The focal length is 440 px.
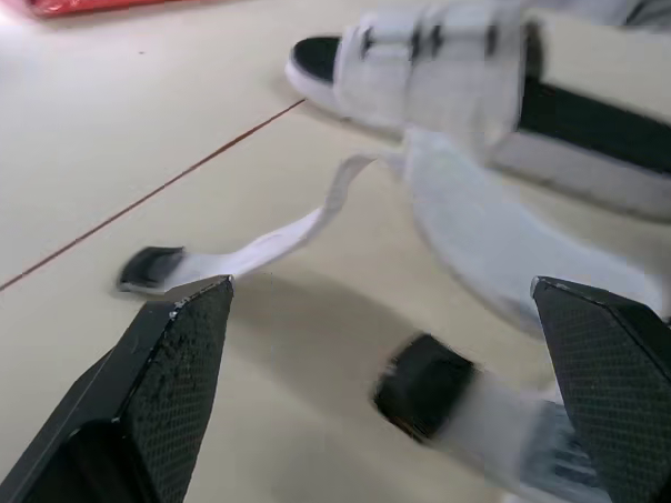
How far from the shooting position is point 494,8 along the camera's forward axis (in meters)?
0.219

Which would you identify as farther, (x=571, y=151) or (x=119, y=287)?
(x=571, y=151)

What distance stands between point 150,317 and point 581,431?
8.0cm

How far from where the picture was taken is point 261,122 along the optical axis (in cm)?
26.6

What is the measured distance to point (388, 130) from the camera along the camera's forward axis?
261 millimetres

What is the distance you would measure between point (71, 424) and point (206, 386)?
28mm

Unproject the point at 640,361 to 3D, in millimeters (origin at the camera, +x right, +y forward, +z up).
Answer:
(46, 64, -17)

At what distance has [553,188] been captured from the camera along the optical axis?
246 millimetres

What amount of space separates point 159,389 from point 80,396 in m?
0.010

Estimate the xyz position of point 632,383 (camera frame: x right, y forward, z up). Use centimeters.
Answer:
(4.6, 6.5, -2.0)

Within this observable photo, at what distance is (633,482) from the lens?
0.214 ft

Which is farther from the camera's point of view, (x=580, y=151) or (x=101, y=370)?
(x=580, y=151)

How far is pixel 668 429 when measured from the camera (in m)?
0.059

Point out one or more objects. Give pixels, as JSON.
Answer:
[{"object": "loose strap", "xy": [264, 244]}]

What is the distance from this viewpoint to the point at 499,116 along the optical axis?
0.752 ft

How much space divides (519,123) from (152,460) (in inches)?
9.19

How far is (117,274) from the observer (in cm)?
17.1

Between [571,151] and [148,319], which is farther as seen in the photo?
[571,151]
